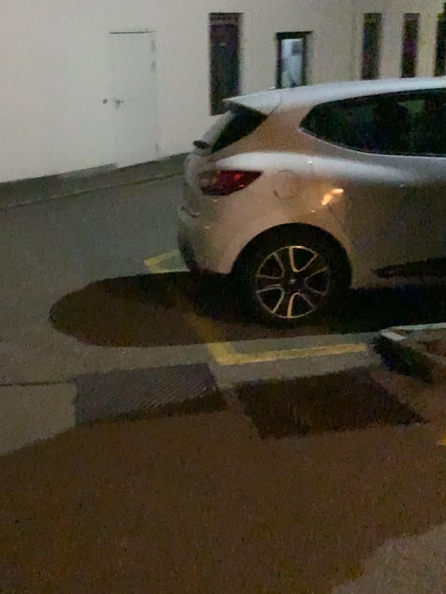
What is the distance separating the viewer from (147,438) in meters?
3.40

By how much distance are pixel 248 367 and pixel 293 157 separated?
1336mm

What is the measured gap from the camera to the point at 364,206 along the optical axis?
15.4 feet

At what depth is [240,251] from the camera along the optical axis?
184 inches

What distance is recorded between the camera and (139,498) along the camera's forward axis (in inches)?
114

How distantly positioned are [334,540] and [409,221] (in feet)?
8.60

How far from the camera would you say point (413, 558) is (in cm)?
247

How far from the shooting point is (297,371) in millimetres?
4079

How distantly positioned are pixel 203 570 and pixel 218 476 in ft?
2.03

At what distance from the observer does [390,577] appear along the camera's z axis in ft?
7.82

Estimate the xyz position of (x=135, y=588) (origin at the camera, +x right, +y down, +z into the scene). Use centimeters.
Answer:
(-26, 87, 236)

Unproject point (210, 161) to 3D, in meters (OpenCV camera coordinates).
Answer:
(-0.07, -0.81, 4.81)

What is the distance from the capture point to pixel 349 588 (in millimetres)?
2337

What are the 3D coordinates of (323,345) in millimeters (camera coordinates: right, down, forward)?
(555, 268, 4466)

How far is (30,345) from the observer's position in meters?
4.62
